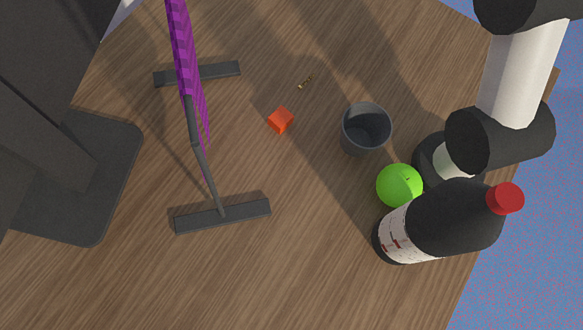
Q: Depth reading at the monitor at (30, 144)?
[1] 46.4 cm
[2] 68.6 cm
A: 1
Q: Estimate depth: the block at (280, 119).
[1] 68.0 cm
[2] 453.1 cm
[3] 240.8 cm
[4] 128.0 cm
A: 1
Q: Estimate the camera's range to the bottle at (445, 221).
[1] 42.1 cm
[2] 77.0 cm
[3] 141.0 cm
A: 1
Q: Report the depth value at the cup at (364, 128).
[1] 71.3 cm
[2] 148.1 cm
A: 1
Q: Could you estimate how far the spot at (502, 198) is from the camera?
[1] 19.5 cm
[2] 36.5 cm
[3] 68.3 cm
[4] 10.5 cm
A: 2
